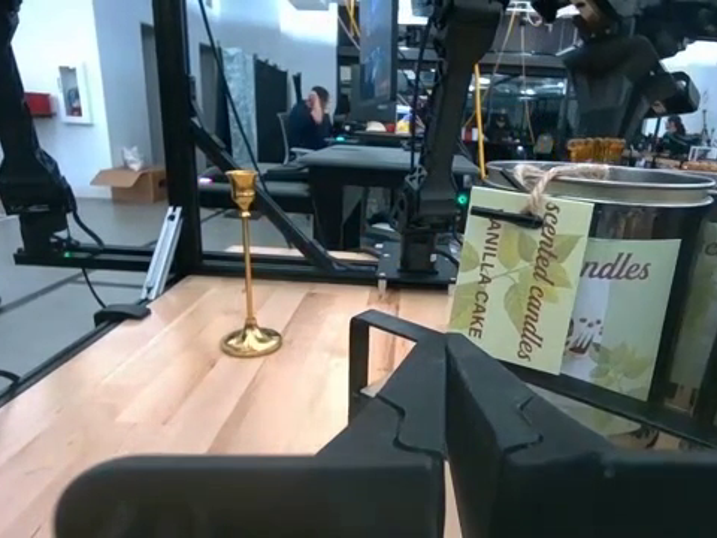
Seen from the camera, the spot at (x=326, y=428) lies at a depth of 41.6 centimetres.
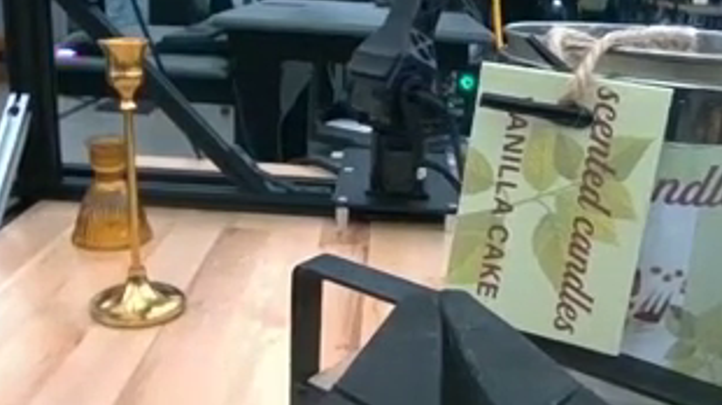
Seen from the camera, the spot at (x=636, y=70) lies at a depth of 13.8 centimetres.
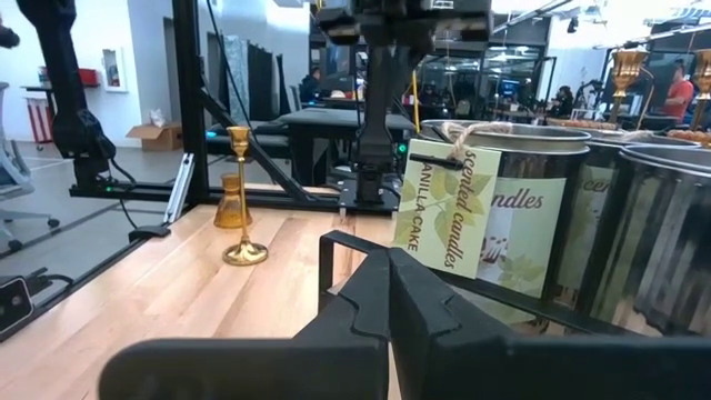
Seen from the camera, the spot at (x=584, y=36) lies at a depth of 473.6 centimetres.
